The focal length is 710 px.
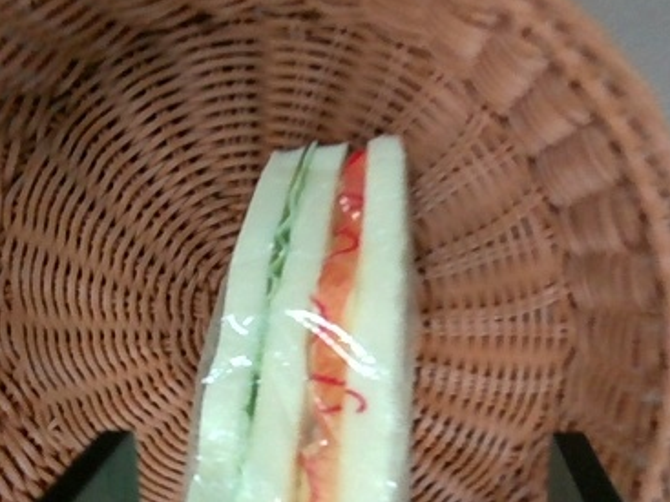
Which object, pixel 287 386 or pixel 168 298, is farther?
pixel 168 298

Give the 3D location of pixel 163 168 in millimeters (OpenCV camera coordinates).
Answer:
(-62, -30, 265)

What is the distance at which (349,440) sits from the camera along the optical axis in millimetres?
176

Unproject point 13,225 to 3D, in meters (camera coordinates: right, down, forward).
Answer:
(-0.121, -0.010, 0.281)

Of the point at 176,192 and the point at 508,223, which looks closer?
the point at 508,223

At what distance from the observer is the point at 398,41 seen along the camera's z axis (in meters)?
0.23

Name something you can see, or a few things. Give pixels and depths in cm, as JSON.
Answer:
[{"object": "sandwich", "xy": [305, 395], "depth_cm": 18.1}]

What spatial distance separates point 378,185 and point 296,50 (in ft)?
0.21

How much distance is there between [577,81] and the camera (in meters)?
0.19

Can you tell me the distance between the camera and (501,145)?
0.24 meters

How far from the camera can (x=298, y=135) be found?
9.86 inches

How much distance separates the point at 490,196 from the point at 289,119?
7.5 centimetres

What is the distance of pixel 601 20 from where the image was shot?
0.766 ft

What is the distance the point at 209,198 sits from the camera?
265mm

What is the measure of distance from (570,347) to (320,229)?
106mm

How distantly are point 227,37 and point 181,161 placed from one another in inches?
1.88

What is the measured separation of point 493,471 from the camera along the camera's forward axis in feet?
0.87

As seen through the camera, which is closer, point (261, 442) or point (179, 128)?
point (261, 442)
